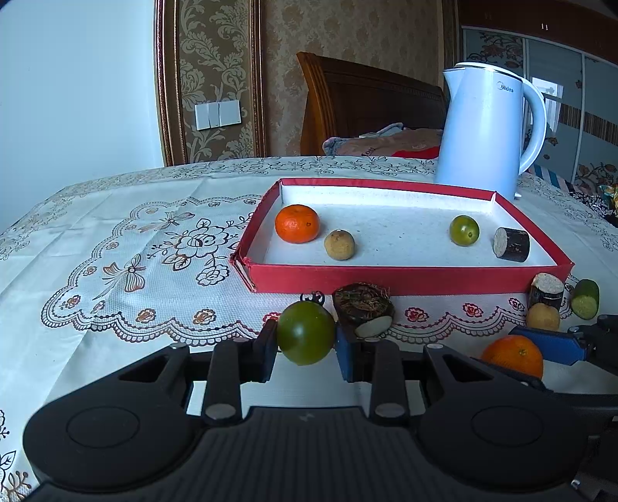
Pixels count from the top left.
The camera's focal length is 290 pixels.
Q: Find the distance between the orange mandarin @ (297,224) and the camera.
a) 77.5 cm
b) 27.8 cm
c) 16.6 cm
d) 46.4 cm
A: b)
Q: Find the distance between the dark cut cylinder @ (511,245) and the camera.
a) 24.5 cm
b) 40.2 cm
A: a)
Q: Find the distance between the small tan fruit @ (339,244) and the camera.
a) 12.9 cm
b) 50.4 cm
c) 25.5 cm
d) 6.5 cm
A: c)
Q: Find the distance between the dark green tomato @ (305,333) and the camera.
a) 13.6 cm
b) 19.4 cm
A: a)
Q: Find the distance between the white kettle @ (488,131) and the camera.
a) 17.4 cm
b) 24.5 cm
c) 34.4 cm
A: c)
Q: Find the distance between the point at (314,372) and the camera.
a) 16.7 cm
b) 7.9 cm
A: a)
